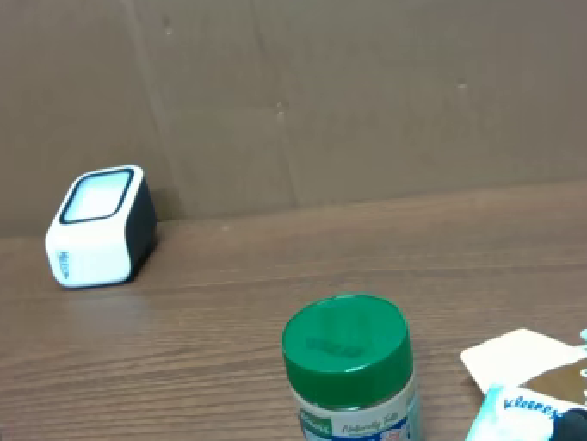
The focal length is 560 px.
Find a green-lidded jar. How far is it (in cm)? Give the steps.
Location: (345, 338)
Edge pixels: (298, 402), (414, 379)
Span in pixels = sqrt((414 - 298)^2 + (402 - 379)^2) = 118 px
Actual span: about 5.9 cm
Depth = focal length * actual span / span in pixels = 560 * 5.9 / 118 = 28.0 cm
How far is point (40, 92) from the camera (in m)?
0.68
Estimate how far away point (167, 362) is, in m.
0.44
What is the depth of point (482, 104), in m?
0.57
